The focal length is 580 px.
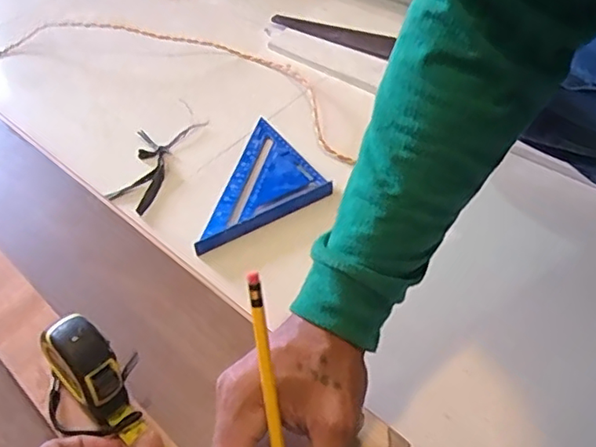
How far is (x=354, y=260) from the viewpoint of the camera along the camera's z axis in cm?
37.5

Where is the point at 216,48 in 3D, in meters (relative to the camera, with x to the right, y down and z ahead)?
(-0.134, -0.287, 0.931)

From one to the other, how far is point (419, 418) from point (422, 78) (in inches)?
11.81

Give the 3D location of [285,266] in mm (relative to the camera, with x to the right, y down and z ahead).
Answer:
(-15, 51, 700)

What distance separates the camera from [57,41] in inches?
38.14

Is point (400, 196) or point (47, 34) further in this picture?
point (47, 34)

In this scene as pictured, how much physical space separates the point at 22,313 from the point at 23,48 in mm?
650

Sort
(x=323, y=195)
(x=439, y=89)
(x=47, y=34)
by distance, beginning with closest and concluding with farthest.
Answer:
(x=439, y=89) < (x=323, y=195) < (x=47, y=34)

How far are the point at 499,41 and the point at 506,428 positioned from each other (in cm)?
33.9

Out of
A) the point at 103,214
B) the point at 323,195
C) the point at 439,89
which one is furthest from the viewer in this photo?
the point at 323,195

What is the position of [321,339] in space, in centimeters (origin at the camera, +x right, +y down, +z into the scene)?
(1.4, 7.1, 36.4)

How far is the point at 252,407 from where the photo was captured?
0.340m

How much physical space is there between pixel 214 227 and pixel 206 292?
146 millimetres

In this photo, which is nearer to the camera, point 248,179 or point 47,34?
point 248,179

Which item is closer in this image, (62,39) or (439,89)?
(439,89)

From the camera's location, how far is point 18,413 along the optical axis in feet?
1.530

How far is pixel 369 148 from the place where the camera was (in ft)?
1.287

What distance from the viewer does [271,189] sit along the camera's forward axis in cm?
70.3

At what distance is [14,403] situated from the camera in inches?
18.58

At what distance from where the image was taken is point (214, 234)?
0.656 m

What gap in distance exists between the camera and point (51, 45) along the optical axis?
96.2 centimetres

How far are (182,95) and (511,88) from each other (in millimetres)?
599

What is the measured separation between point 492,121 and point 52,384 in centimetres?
36.8
